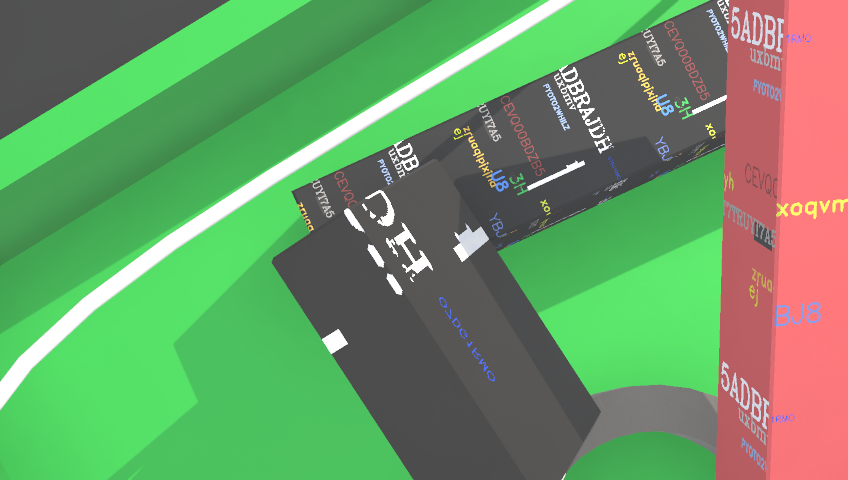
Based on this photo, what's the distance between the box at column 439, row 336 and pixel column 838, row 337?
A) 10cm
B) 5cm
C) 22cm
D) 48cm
A) 10cm
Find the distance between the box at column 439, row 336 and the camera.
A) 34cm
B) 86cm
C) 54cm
A) 34cm
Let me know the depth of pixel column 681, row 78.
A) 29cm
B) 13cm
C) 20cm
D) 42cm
D) 42cm
